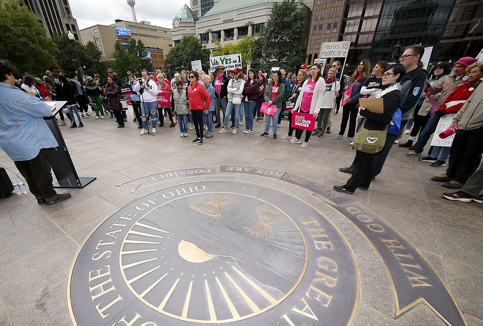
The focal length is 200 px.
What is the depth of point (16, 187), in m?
3.650
